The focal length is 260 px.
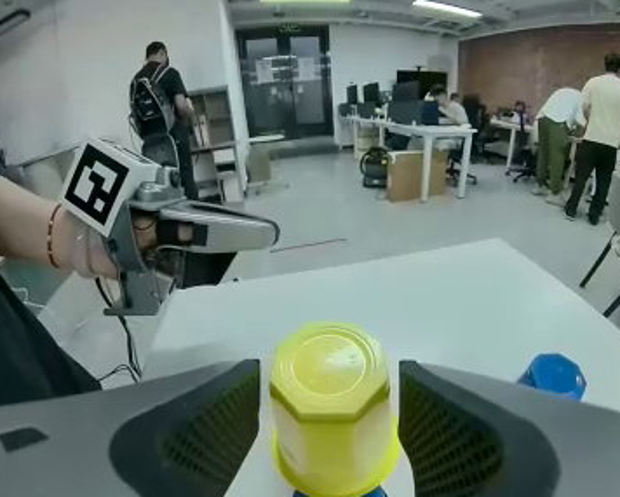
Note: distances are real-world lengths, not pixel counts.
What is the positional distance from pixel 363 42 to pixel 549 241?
5.19 m

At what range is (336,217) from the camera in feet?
8.14

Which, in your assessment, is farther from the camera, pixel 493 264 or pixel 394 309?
pixel 493 264

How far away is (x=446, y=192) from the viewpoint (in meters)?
2.84

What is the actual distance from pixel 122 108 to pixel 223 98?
3.946ft

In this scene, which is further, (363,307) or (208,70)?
(208,70)

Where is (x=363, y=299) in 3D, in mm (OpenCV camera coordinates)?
(74, 71, 360)

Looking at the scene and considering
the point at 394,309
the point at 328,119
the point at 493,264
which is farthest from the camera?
the point at 328,119

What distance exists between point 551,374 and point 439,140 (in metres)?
3.26

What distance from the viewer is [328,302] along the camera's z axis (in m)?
0.36

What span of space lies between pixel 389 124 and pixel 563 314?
3057mm

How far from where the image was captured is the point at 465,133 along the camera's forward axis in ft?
7.33

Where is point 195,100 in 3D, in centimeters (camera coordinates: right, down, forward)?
(-125.8, -158.8, 251.3)

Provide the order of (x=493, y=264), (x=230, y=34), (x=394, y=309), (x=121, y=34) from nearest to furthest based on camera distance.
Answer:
(x=394, y=309) < (x=493, y=264) < (x=121, y=34) < (x=230, y=34)

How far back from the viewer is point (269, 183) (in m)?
3.59

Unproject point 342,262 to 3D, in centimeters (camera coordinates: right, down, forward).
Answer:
(22.4, 9.9, 182.5)

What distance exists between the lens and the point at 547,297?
0.989ft

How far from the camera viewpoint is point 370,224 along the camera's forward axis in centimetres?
230.2

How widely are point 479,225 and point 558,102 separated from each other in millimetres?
1858

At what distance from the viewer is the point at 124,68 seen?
225.8cm

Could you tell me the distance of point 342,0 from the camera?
3375 millimetres

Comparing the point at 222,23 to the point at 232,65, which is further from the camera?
the point at 232,65

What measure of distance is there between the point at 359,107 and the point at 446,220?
8.579 feet
